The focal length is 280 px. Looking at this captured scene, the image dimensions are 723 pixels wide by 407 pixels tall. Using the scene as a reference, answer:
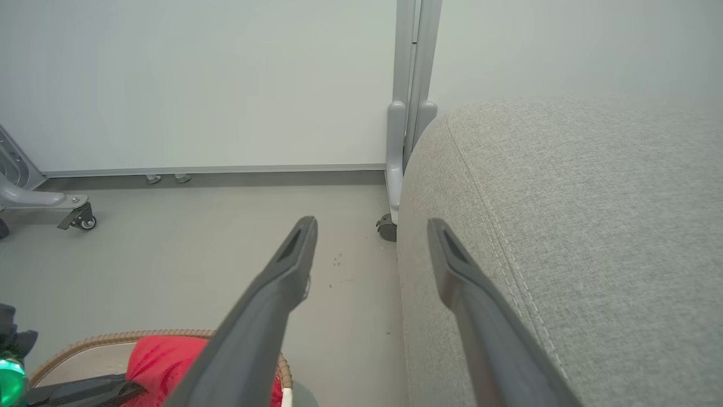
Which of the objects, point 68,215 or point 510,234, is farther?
point 68,215

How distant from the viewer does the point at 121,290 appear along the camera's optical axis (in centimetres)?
53.1

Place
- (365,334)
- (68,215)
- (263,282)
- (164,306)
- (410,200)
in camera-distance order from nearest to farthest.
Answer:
(263,282), (410,200), (365,334), (164,306), (68,215)

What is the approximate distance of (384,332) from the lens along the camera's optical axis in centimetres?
46.1

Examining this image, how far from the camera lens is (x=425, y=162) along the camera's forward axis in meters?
0.32

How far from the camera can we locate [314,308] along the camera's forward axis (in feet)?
1.63

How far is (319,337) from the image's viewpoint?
458 millimetres

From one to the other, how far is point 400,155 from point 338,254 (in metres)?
0.28

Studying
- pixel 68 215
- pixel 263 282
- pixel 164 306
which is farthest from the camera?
pixel 68 215

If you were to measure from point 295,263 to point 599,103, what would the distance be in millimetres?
356

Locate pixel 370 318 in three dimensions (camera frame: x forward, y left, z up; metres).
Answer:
(0.480, -0.017, -0.201)

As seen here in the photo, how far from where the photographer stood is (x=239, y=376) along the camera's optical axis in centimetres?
5.7

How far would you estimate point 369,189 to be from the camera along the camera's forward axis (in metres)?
0.75

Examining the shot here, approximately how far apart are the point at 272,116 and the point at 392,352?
1.747 ft

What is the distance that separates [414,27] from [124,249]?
2.549ft

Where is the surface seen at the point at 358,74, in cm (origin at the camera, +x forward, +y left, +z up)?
(57.0, 0.3, 26.4)

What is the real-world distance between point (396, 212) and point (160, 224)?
0.57 meters

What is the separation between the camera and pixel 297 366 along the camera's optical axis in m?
0.42

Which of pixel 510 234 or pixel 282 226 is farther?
pixel 282 226

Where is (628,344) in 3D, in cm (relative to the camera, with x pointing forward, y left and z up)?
(11.9, -12.1, -6.4)

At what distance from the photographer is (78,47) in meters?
0.52

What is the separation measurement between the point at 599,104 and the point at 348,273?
0.45m

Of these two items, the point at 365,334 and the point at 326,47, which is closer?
the point at 365,334
